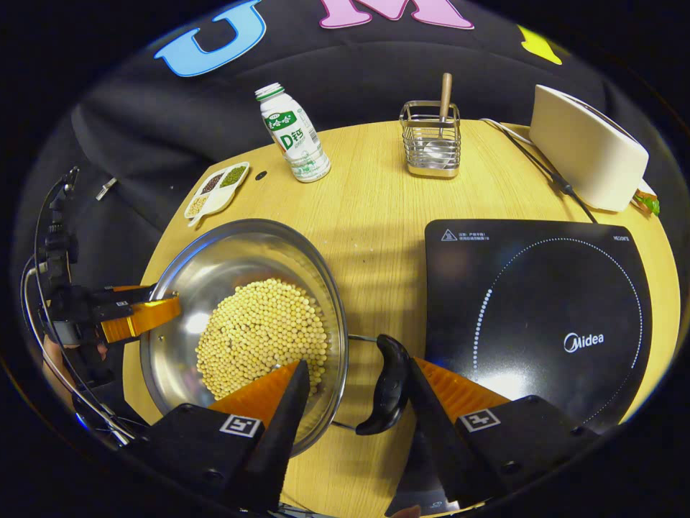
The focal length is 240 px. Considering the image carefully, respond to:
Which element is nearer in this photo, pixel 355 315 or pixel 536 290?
pixel 536 290

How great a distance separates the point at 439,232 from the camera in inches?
7.74

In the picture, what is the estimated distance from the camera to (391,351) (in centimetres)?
13.4

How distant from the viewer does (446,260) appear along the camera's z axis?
18.0 cm

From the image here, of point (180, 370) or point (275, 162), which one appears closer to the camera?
point (180, 370)

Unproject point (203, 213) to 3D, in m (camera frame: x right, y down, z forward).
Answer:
(-0.307, -0.114, 0.424)

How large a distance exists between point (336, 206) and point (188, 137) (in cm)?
57.6

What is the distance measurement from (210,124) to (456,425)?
77.5 cm

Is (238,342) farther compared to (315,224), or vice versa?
(315,224)

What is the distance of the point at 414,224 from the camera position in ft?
0.898

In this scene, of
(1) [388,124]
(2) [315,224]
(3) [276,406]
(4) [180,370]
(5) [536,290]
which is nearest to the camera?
(3) [276,406]

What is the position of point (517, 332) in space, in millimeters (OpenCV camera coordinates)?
(129, 62, 130)

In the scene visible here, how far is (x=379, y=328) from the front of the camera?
22.0 cm

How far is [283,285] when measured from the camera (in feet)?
0.777

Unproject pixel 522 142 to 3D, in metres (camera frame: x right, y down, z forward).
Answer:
(0.347, -0.267, 0.294)

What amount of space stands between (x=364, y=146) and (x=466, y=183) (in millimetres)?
225

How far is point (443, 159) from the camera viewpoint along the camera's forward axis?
0.270m

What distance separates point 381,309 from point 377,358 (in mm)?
58

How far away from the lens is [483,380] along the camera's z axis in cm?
12.1

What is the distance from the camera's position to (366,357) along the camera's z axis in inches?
8.33

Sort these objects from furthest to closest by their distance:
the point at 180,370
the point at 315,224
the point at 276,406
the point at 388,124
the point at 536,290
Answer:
the point at 388,124 → the point at 315,224 → the point at 180,370 → the point at 536,290 → the point at 276,406

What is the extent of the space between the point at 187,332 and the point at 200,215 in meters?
0.305

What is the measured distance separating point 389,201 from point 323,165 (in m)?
0.145
